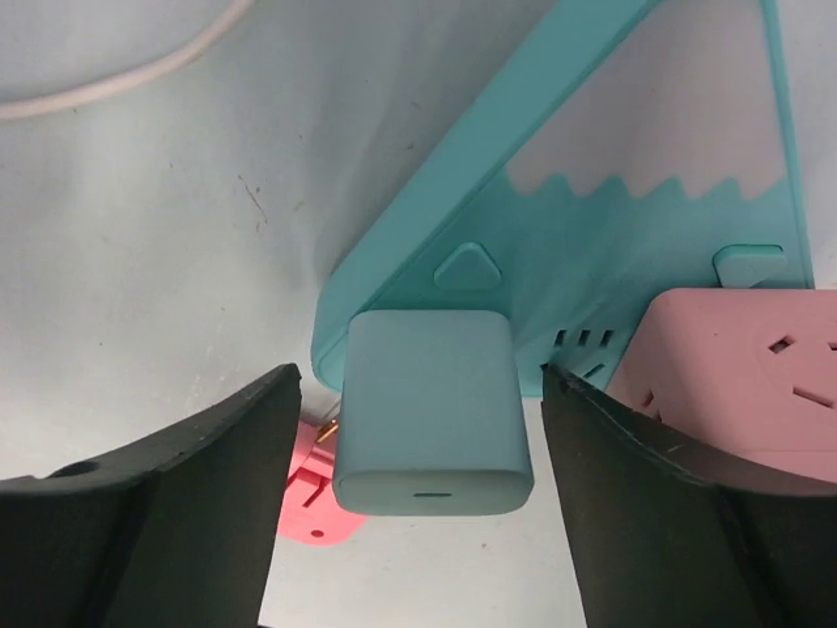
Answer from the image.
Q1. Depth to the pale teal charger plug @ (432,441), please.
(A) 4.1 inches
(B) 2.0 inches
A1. (A)

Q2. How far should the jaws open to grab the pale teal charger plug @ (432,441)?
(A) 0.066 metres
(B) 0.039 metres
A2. (B)

